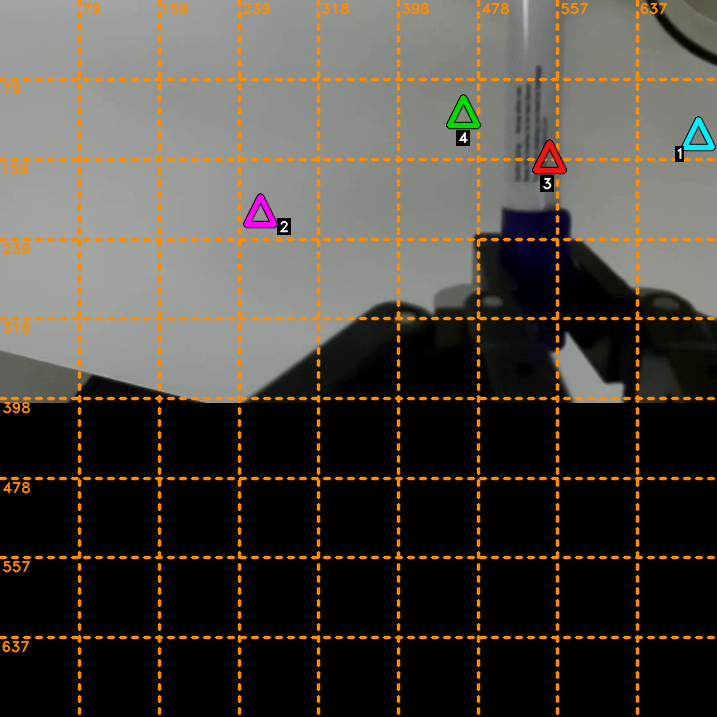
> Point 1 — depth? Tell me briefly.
About 277 millimetres from the camera.
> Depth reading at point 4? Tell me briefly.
Estimated at 304 millimetres.
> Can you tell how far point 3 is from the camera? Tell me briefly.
Around 150 millimetres.
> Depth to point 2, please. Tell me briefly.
371 millimetres or so.
